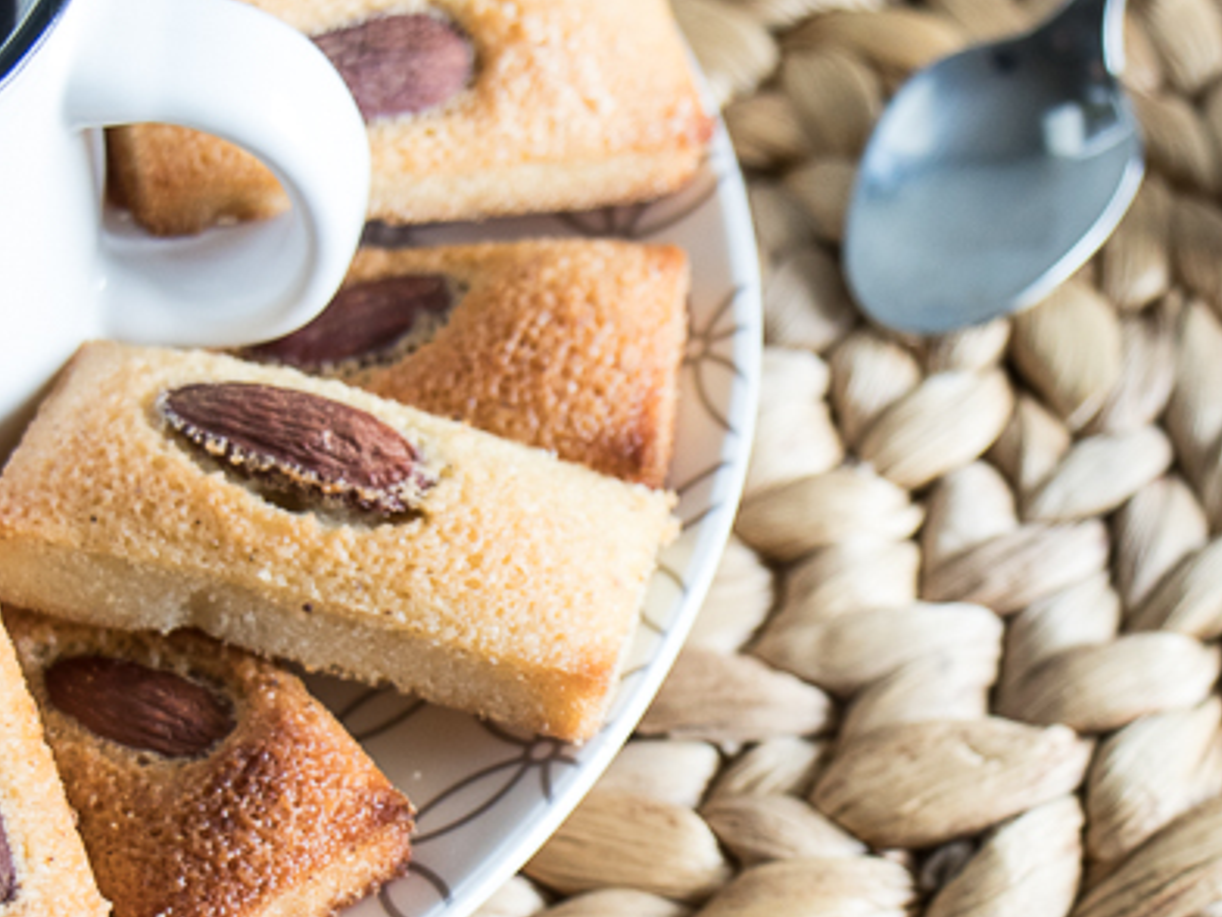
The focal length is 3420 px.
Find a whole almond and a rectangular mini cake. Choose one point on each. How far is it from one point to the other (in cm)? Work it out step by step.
Whole almond: at (300, 444), depth ≈ 28.6 cm
Rectangular mini cake: at (322, 531), depth ≈ 28.3 cm
Gap across the image ≈ 0.8 cm
Depth gap = 28.6 - 28.3 = 0.3 cm
Total distance = √(gap across the image² + depth gap²) = √(0.8² + 0.3²) = 0.9 cm
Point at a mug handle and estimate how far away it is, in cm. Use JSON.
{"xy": [244, 110], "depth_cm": 27.4}
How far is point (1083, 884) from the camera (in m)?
0.322
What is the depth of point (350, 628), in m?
0.283
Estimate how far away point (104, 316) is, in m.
0.298
